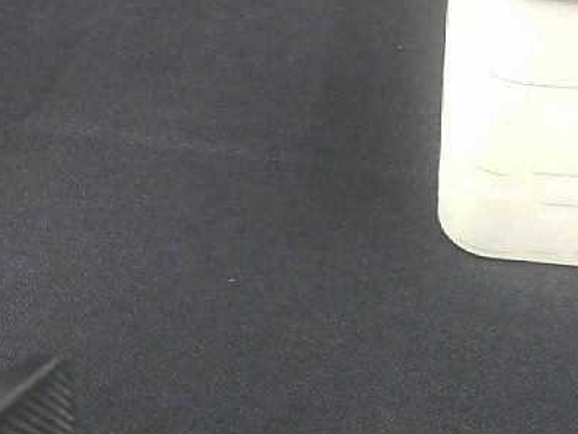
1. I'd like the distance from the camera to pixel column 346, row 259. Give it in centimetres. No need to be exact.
43 cm.
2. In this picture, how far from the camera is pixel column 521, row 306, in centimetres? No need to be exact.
41 cm.
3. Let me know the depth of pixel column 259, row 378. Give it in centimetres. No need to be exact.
39 cm.
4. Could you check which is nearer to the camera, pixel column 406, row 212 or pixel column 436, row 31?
Pixel column 406, row 212.
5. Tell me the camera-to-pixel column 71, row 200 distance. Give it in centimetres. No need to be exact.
47 cm.
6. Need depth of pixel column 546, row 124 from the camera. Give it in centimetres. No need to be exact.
34 cm.
